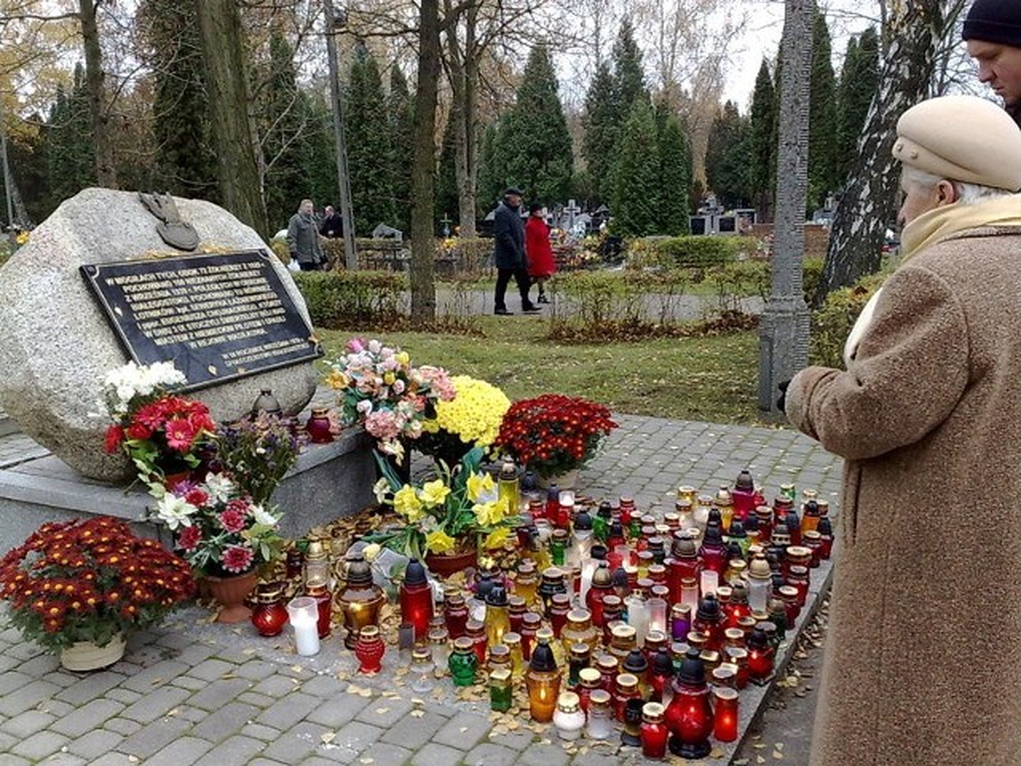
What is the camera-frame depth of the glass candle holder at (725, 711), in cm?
293.9
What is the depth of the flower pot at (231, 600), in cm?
387.1
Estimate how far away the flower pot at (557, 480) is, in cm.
542.6
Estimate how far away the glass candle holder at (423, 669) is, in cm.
336.7
